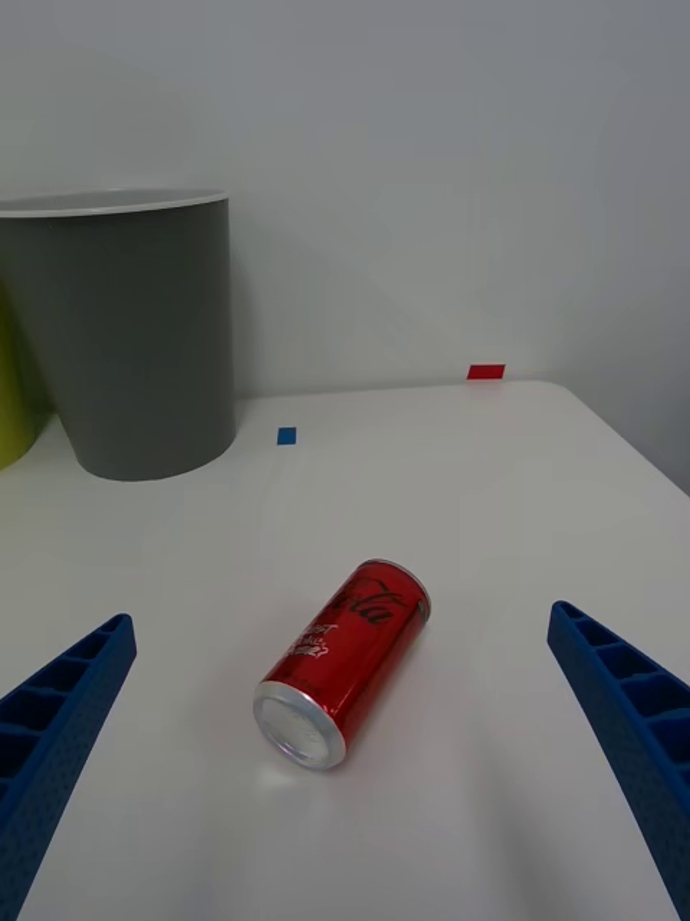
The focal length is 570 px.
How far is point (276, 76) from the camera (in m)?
0.51
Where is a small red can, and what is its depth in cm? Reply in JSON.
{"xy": [322, 692], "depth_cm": 25.7}
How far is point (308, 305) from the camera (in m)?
0.63
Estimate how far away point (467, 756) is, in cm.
28.0
